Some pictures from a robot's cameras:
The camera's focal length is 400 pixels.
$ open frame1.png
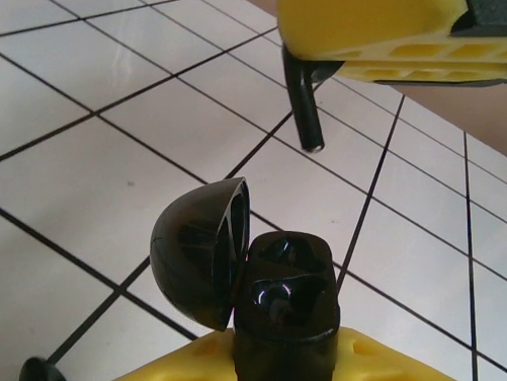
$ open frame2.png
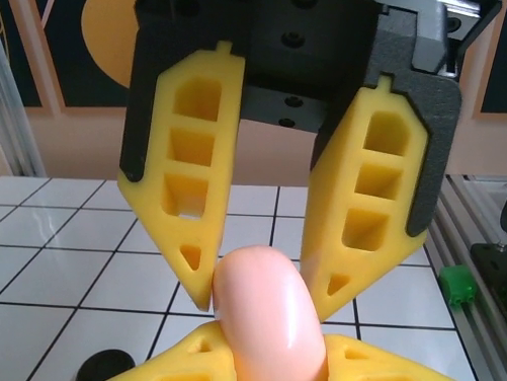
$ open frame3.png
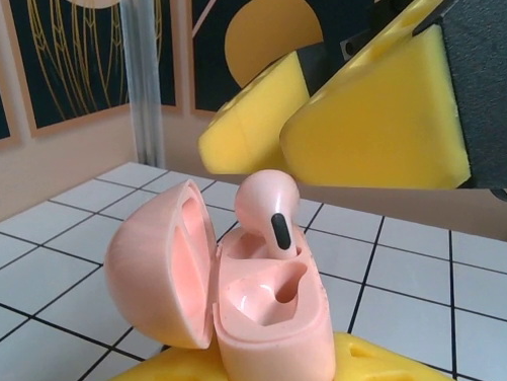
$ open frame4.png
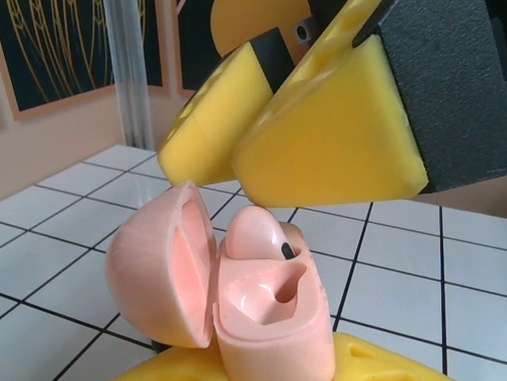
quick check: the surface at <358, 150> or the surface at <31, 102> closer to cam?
the surface at <358, 150>
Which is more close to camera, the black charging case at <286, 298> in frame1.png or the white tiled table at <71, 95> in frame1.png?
It looks like the black charging case is nearer.
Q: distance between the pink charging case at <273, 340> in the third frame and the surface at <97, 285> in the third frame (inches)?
Looks like 17.2in.
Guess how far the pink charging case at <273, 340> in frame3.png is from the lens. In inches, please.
Estimated at 2.5in.
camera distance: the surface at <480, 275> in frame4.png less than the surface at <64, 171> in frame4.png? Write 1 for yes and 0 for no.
1
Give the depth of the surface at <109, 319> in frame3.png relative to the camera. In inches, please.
15.9in.
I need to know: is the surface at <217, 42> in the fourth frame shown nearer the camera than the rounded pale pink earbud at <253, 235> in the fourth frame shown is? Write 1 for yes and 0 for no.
0
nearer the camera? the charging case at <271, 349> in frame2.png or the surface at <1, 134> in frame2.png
the charging case at <271, 349> in frame2.png
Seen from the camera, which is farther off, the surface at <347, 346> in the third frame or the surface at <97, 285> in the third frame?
The surface at <97, 285> in the third frame is more distant.
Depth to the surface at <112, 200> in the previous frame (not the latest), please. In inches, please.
Approximately 25.6in.
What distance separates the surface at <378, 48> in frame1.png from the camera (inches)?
3.3in.
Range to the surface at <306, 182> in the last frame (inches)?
That's 3.5in.
